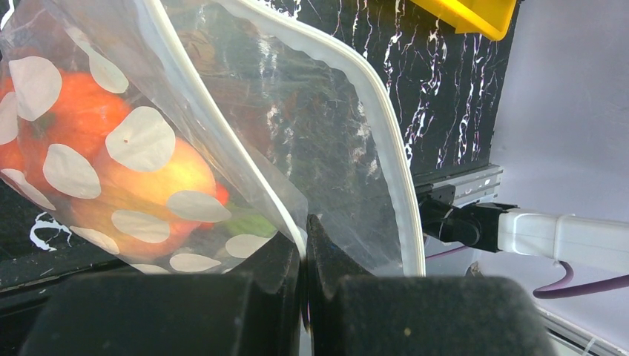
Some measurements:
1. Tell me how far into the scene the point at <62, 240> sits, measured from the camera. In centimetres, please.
About 27 cm from the camera.
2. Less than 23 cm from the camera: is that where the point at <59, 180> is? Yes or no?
Yes
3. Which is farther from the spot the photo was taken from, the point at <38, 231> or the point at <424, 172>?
It's the point at <424, 172>.
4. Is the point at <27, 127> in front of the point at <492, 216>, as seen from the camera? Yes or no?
Yes
